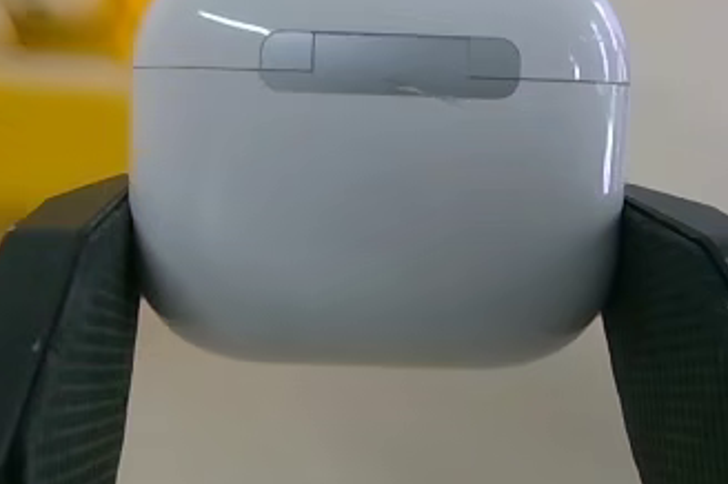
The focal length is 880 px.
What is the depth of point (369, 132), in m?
0.085
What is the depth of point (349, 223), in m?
0.086
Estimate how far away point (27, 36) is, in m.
0.271
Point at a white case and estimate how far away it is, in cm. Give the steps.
Position in the image: (382, 125)
Edge pixels: (134, 146), (622, 159)
Size in pixels = sqrt((622 - 134)**2 + (159 - 146)**2) = 488 px
Real size ~ 4.9 cm
Depth = focal length * real size / size in pixels = 880 * 4.9 / 488 = 8.8 cm
